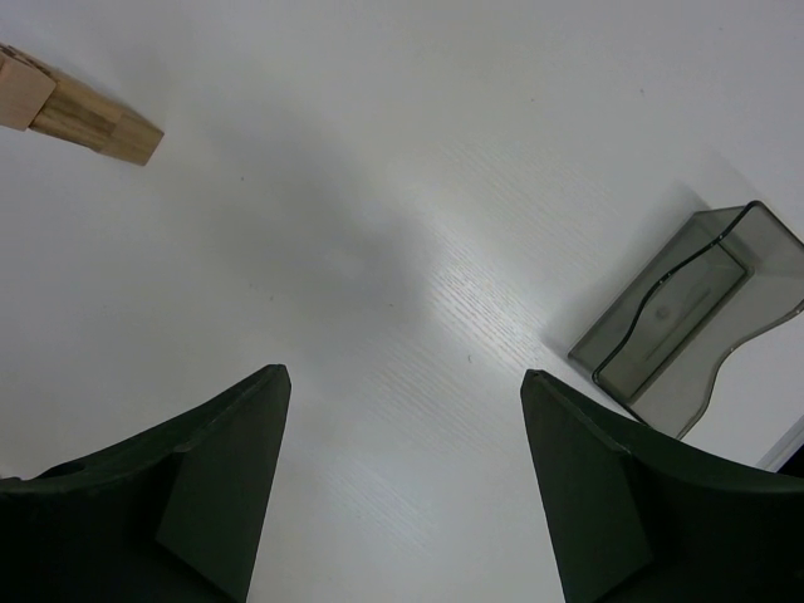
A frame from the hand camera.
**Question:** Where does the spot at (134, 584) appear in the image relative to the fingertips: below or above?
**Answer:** below

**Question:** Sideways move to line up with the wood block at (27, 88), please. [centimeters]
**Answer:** left 17.7 centimetres

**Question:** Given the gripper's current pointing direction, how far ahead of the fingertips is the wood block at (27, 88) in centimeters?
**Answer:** 15.0 centimetres

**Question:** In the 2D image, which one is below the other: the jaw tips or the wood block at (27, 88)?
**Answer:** the jaw tips

